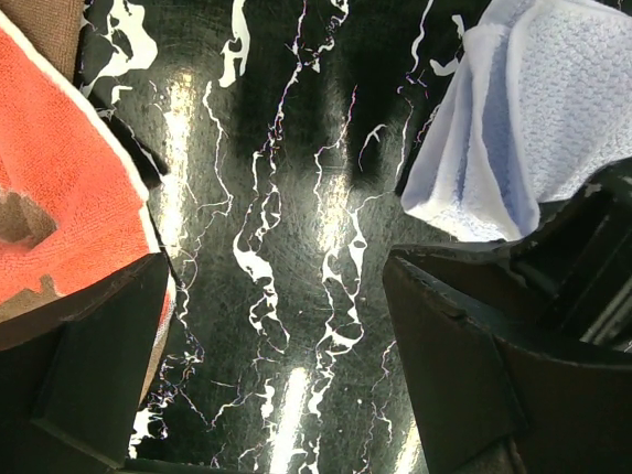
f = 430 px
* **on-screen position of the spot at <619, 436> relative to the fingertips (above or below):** Below.
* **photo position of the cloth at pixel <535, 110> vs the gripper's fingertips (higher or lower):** Higher.
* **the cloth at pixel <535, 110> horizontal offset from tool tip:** 0.124 meters to the right.
